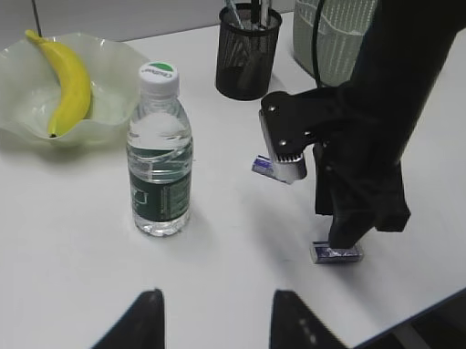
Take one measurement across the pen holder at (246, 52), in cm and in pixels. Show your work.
Actual span ≈ 7.4 cm
Edge pixels: (218, 50), (273, 53)
Span in the image = √((273 − 218)² + (53 − 50)²) = 55 px
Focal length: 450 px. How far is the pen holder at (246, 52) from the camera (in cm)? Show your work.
Depth = focal length × actual span / span in the image = 450 × 7.4 / 55 = 60.5 cm
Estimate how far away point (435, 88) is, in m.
0.684
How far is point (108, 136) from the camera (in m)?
0.522
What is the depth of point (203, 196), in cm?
49.4
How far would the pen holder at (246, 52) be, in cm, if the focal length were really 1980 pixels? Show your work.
Depth = focal length × actual span / span in the image = 1980 × 7.4 / 55 = 266.4 cm
